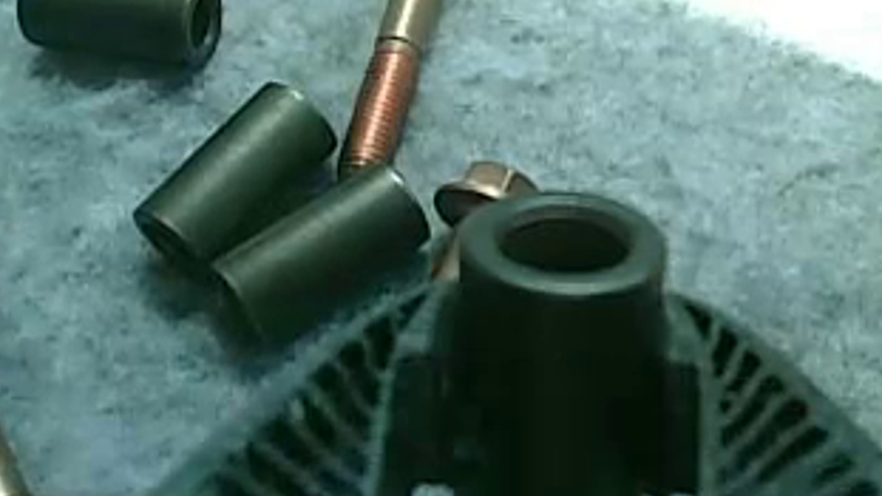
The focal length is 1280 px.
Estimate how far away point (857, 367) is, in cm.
22.5
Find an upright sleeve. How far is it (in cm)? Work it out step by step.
Position in the image: (557, 420)
Endpoints: (441, 402), (665, 402)
Apparent size = 665 - 441 = 224 px
Physical size ≈ 2.1 cm
Distance = focal length * physical size / apparent size = 1280 * 2.1 / 224 = 12.0 cm
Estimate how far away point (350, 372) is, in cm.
11.0
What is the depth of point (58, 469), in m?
0.207
